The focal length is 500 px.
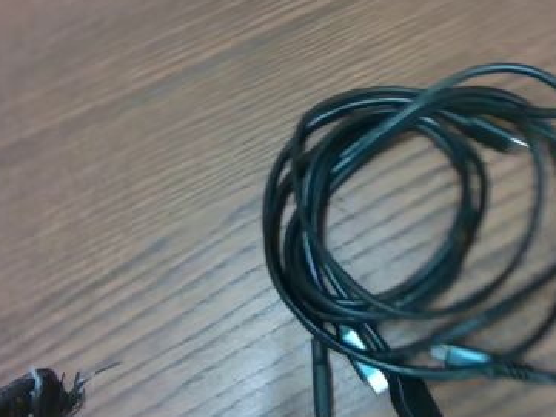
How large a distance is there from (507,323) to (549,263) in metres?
0.034

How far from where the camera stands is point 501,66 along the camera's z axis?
24.5 cm

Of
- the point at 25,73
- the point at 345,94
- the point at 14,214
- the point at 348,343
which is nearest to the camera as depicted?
the point at 348,343

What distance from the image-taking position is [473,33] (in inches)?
10.28

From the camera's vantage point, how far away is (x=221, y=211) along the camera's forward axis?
10.08 inches

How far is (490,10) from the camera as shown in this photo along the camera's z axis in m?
0.264

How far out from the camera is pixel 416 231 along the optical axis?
0.767 feet

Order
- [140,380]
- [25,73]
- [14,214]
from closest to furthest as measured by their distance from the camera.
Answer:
[140,380]
[14,214]
[25,73]

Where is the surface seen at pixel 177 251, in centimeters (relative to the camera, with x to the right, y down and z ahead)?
(-4.9, 2.1, 25.4)

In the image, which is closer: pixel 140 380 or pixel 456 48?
pixel 140 380

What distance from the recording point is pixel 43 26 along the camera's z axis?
0.315 meters

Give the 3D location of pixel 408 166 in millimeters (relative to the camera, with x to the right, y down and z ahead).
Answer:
(66, -21, 244)

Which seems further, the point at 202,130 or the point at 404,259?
the point at 202,130

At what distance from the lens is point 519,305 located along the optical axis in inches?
8.43

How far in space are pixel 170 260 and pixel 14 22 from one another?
0.188 m

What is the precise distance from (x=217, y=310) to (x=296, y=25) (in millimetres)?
162

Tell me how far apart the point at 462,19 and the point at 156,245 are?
20.2cm

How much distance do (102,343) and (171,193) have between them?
3.17 inches

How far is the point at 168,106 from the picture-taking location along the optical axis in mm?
281

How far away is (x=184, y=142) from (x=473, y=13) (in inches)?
6.78

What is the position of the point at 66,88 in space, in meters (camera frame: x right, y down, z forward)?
(-0.119, -0.069, 0.298)

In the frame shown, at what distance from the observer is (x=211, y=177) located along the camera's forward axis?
263 millimetres
